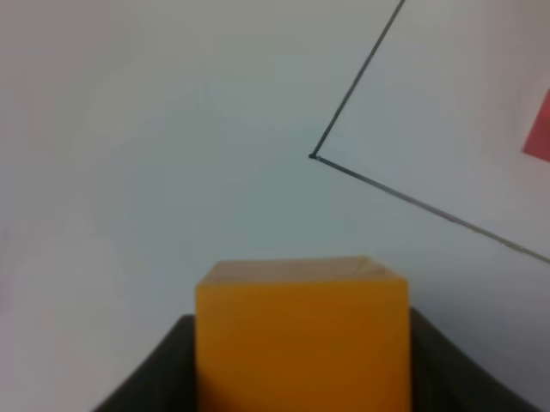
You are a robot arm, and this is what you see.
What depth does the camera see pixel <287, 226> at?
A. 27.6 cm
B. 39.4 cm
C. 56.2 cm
A
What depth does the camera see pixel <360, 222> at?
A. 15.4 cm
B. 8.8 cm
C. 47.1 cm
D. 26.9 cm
D
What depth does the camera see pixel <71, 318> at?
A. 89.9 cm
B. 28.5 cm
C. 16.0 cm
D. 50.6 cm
B
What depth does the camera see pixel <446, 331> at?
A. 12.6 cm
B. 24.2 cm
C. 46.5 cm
B
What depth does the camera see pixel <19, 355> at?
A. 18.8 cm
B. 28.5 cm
B
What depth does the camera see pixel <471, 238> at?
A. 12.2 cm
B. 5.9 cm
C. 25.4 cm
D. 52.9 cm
C
